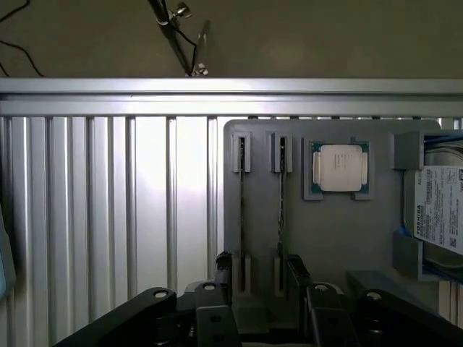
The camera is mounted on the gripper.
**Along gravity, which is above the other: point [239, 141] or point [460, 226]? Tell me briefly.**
Point [460, 226] is higher.

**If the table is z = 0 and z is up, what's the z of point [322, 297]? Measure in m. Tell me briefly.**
It's 0.179 metres up.

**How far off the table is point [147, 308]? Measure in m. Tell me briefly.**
It's 0.185 metres up.

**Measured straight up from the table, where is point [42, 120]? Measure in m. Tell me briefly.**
Its height is 0.000 metres.

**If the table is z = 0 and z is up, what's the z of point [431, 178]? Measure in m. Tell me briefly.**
It's 0.052 metres up.

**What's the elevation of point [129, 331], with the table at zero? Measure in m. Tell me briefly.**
Its height is 0.192 metres.

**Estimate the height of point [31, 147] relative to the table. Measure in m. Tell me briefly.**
Its height is 0.000 metres.

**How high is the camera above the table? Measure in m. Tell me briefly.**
The camera is at 0.275 metres.

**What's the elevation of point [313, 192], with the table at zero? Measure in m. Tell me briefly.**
Its height is 0.018 metres.

